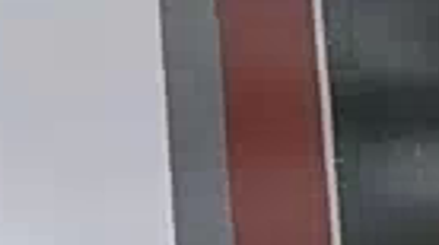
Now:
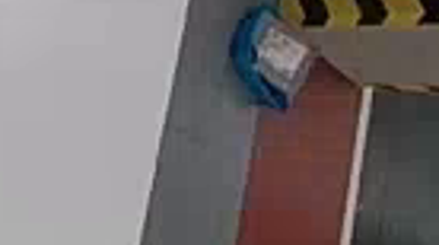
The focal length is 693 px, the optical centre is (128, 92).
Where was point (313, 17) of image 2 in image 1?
out of view
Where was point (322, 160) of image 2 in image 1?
[284, 3]
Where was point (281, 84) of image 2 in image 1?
out of view
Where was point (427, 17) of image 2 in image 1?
out of view
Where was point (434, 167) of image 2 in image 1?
out of view
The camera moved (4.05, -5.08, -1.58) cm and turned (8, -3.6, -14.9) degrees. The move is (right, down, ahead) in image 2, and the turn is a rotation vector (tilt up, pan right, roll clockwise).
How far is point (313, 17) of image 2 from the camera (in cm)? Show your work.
Match in image 1: out of view, so can't triangulate
Estimated depth ≈ 226.3 cm
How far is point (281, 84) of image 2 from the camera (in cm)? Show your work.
Match in image 1: out of view, so can't triangulate
Estimated depth ≈ 210.6 cm
